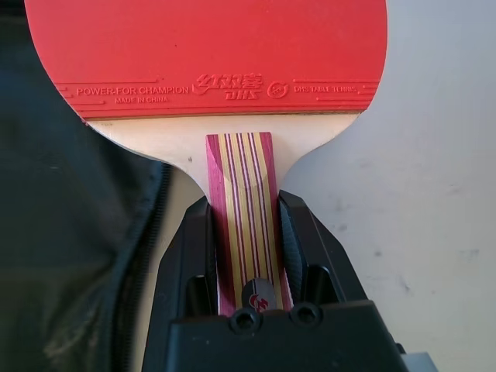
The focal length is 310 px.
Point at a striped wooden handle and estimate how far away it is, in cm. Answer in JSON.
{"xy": [240, 159], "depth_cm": 11.6}
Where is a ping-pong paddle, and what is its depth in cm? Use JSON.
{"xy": [242, 77], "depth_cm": 11.9}
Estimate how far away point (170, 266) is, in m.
0.09
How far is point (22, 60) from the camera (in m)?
0.18
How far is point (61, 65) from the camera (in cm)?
10.8
